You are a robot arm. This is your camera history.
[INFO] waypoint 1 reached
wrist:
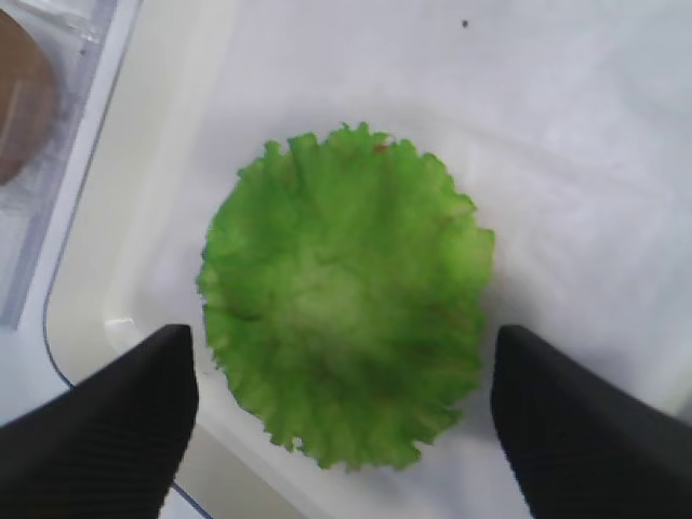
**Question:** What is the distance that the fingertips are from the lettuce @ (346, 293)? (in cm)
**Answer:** 5.8 centimeters.

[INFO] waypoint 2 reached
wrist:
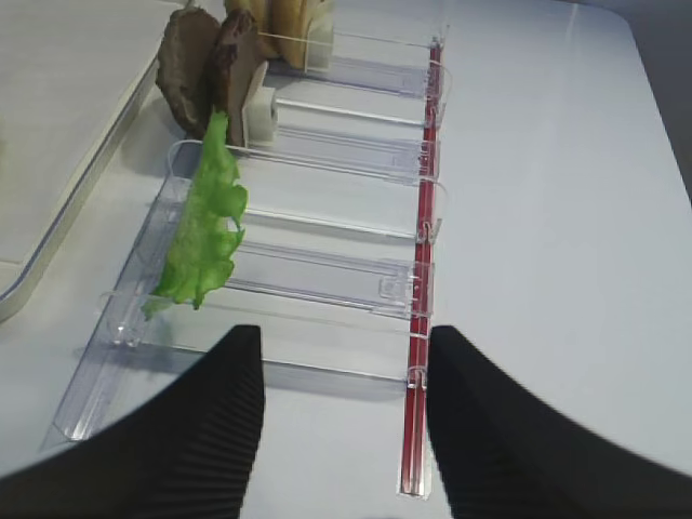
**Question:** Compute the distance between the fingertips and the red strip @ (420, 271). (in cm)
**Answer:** 23.0 centimeters.

